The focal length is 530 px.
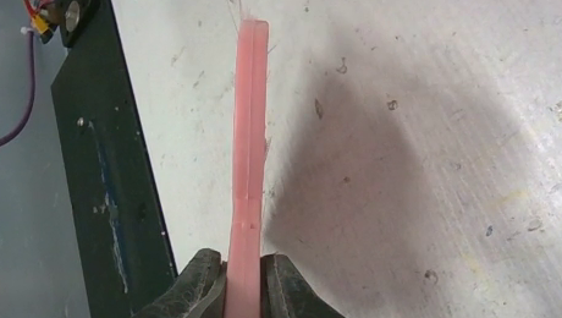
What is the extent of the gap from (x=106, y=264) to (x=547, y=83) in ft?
1.155

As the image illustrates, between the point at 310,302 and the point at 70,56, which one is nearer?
the point at 310,302

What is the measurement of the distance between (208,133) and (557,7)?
0.211 m

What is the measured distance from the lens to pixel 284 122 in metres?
0.296

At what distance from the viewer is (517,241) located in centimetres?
19.9

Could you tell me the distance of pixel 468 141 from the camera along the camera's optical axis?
0.218 metres

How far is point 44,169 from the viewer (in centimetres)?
55.2

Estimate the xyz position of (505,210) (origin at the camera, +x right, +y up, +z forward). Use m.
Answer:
(0.084, -0.020, 0.204)

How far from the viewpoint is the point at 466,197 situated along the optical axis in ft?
0.707

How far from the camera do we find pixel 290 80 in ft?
0.973

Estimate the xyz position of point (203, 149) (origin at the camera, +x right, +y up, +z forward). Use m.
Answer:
(-0.052, 0.006, 0.349)

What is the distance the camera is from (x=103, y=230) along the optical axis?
43.9cm

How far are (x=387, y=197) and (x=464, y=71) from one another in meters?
0.062

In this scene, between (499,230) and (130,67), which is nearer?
(499,230)

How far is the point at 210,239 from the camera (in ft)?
1.096

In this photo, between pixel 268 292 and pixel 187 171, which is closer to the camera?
pixel 268 292

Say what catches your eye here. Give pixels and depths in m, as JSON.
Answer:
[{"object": "brush handle", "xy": [251, 153], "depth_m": 0.160}]

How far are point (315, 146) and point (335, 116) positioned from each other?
1.8cm
